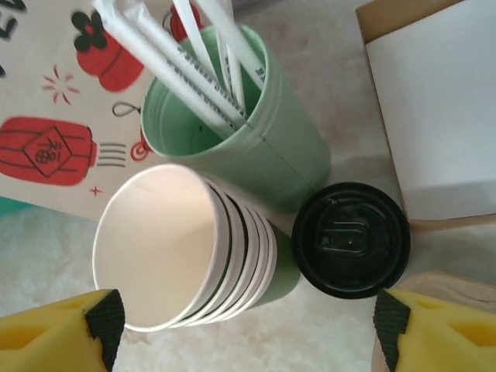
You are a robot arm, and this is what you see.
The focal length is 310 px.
Q1. Across, is the black lid bigger than 4 cm? Reply YES or NO.
A1. YES.

Q2. How far away does the paper cup near (x=160, y=248) sit from the point where this was shot in centimeters?
A2. About 19.9 cm.

Q3. Report the depth value at the black lid. Answer in centimeters.
A3. About 25.1 cm.

